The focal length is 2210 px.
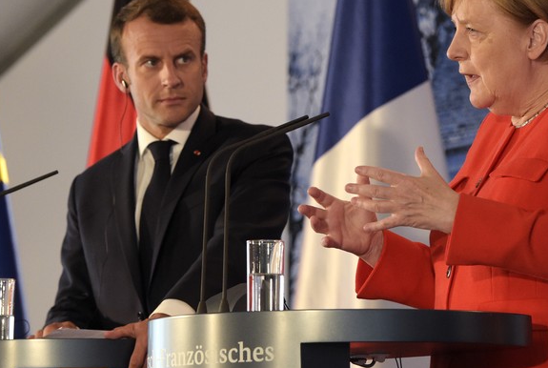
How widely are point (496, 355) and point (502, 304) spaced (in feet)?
0.29

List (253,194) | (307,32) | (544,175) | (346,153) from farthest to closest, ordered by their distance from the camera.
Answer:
(307,32) → (346,153) → (253,194) → (544,175)

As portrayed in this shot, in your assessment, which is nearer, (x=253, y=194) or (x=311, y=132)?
(x=253, y=194)

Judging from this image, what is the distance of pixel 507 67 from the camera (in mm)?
4135

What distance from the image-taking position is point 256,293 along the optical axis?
3698mm

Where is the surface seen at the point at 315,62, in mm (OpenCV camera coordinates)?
(171, -497, 9030)

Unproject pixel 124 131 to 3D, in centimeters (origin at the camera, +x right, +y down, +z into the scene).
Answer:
(-60, -21, 884)

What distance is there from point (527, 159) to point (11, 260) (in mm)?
5079

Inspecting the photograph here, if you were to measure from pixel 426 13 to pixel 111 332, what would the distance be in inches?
161

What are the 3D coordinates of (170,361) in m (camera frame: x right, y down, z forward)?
(-0.16, 0.28, 3.48)

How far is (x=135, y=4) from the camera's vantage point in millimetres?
6248

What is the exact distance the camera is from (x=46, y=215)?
34.5 feet

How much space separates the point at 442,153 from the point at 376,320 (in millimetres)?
4464

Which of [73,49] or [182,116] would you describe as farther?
[73,49]

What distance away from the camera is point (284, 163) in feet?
19.0

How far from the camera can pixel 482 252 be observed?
141 inches

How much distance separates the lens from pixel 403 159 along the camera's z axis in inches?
301

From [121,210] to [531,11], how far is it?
1907 millimetres

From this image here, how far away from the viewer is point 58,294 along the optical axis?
19.3ft

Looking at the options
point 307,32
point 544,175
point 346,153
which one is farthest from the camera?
point 307,32

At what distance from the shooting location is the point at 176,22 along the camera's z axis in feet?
20.2

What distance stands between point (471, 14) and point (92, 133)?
5129 mm

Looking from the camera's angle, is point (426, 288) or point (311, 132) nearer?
point (426, 288)
